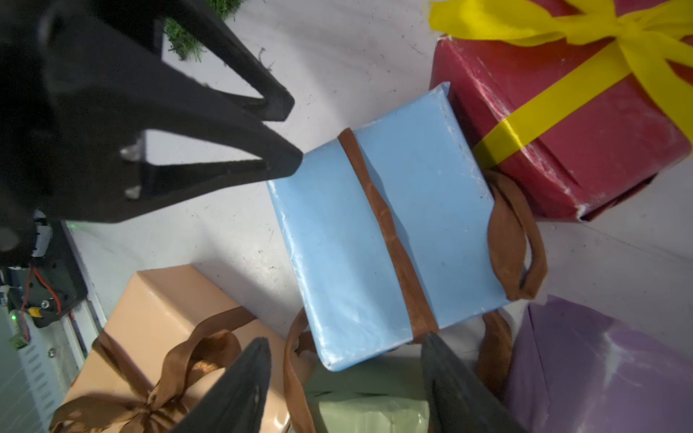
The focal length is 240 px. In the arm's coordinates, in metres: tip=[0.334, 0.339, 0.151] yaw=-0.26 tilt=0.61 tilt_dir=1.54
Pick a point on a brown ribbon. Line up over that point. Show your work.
Brown ribbon: at (208, 352)
Where the gripper would land: (357, 312)
Gap right in the picture ~ -0.110 m
Gap up in the picture ~ -0.035 m
Picture right, in the arm's axes = (cos(yaw), sin(yaw)) = (cos(-0.26), sin(-0.26)) = (0.966, -0.257)
Picture up, in the arm's axes = (-sin(yaw), cos(yaw)) = (0.257, 0.966)
Move = gap right * picture right + gap up * picture up = -0.110 * (0.966, -0.257) + (-0.035) * (0.257, 0.966) = (-0.115, -0.006) m
Target = tip + move = (0.334, 0.339) + (-0.115, -0.006) = (0.219, 0.333) m
Length of the move = sqrt((-0.115)**2 + (-0.006)**2) = 0.115 m
Lined up before moving (within 0.02 m)? 0.115 >= 0.02, so no
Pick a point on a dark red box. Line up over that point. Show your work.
Dark red box: at (600, 155)
Where the gripper would land: (357, 312)
Gap right in the picture ~ 0.136 m
Gap up in the picture ~ 0.086 m
Picture right, in the arm's axes = (cos(yaw), sin(yaw)) = (cos(-0.26), sin(-0.26)) = (0.966, -0.257)
Picture up, in the arm's axes = (-sin(yaw), cos(yaw)) = (0.257, 0.966)
Move = gap right * picture right + gap up * picture up = 0.136 * (0.966, -0.257) + 0.086 * (0.257, 0.966) = (0.153, 0.048) m
Target = tip + move = (0.334, 0.339) + (0.153, 0.048) = (0.487, 0.387) m
Length of the move = sqrt(0.153**2 + 0.048**2) = 0.160 m
Lined up before moving (within 0.02 m)? 0.160 >= 0.02, so no
